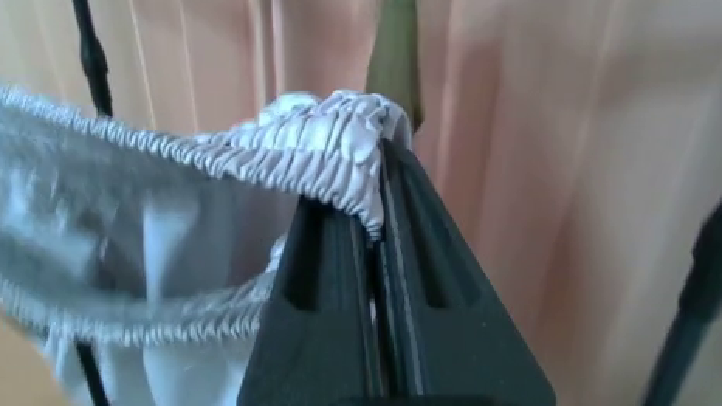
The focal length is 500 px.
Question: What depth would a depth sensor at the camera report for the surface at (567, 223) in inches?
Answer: 27.1in.

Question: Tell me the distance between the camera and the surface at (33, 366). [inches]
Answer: 45.3in.

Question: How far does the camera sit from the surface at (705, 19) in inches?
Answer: 19.8in.

